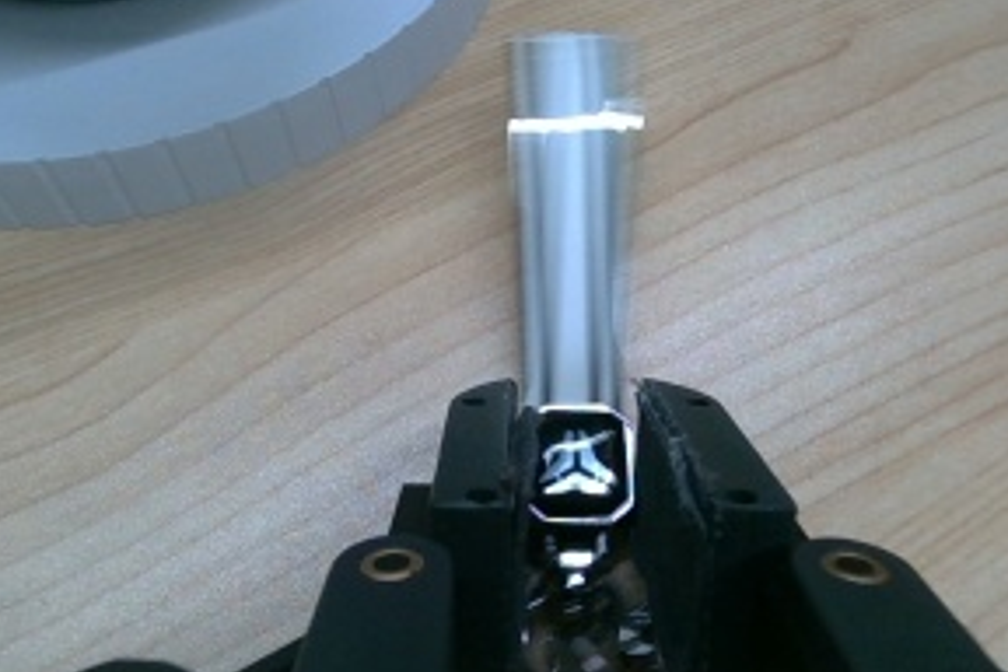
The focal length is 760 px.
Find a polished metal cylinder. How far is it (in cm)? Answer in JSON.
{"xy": [579, 120], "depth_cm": 11.7}
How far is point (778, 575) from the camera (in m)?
0.07
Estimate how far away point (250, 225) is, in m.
0.14
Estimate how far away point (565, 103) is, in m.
0.12
